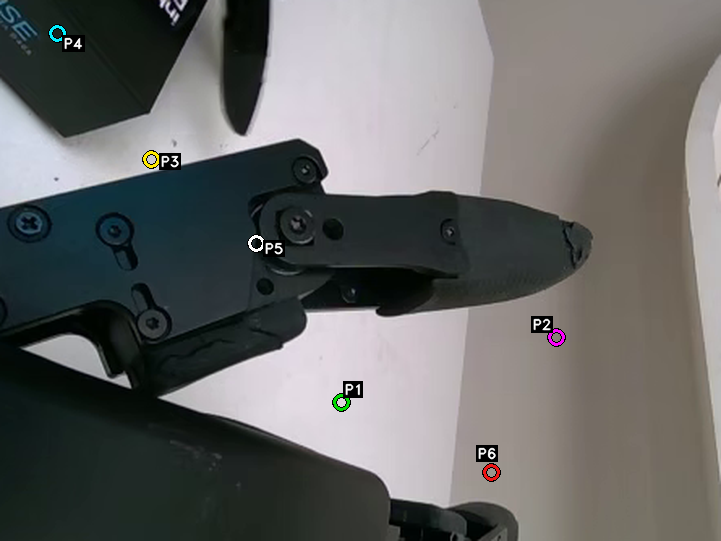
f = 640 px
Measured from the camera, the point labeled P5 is 9 cm away.
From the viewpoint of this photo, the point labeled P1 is 45 cm away.
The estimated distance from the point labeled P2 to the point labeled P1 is 59 cm.
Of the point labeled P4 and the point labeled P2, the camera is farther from the point labeled P2.
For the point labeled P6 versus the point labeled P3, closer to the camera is the point labeled P3.
